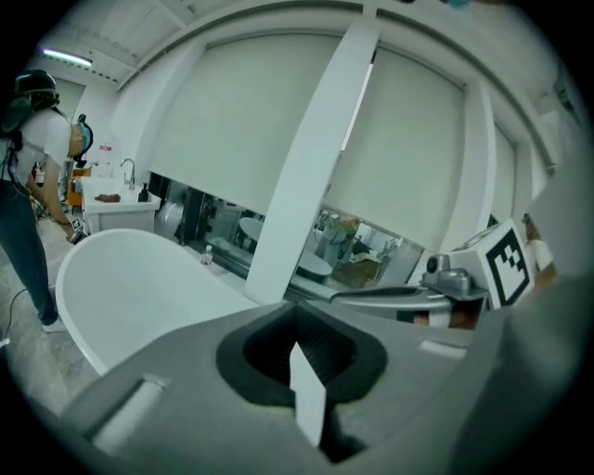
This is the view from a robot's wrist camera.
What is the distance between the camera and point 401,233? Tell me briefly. 0.664 m, roughly.
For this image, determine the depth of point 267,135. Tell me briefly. It's 0.700 m away.
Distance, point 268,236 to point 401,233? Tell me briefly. Somewhere around 0.700 m.
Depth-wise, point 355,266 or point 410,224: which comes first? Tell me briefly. Point 410,224 is nearer.
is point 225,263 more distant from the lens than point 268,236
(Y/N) Y
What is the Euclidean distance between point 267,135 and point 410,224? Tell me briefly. Straight line: 0.956 m.
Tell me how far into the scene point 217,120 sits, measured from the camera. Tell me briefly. Roughly 0.741 m.
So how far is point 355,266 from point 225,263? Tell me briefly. The distance is about 1.067 m.
